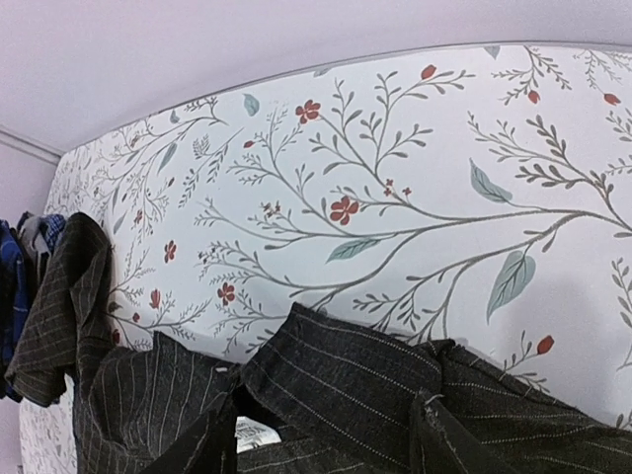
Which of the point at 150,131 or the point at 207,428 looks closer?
the point at 207,428

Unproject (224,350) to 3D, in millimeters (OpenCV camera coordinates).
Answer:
(-57, 70, 192)

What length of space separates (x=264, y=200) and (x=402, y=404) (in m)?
0.14

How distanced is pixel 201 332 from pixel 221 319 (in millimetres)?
20

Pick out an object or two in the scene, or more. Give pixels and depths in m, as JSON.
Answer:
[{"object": "collar", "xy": [365, 380], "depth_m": 0.126}]

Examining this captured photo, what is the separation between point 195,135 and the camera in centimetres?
26.6

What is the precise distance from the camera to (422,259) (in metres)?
0.15

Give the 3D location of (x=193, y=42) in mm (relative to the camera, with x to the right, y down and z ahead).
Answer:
(-98, -151, 222)

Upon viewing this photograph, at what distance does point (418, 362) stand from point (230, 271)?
128 millimetres

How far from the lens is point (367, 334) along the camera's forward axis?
0.14m

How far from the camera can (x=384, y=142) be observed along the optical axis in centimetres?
17.3

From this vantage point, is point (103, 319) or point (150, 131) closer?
point (103, 319)

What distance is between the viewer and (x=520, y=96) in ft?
0.46

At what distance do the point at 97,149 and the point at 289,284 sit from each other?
40.3 centimetres

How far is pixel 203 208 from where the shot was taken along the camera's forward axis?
233 millimetres

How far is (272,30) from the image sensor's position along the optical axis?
20.2 cm

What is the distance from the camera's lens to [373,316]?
15.3cm

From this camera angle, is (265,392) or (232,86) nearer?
(265,392)
